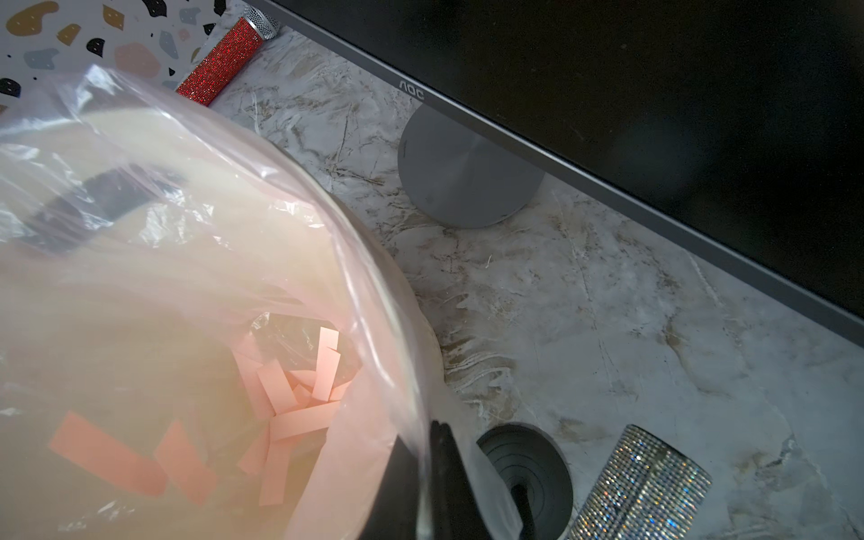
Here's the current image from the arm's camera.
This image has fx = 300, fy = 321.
Input: Is the closest approach of the TCP's axis to the black round stand at 469,184 within 20 mm?
Output: no
Input: how much do we translate the arm in the plane at right angles to the fingers to target the sticky note at 82,443
(Unit: millimetres)
Output: left: 205, down: 79
Input: Estimate how far the strip at 274,381 sits to the left or right of the gripper tips. (Unit: millimetres)
Output: left: 147
Input: How far does the hand need to go straight ahead to be even with the sticky note at 82,443, in millimetres?
Output: 53
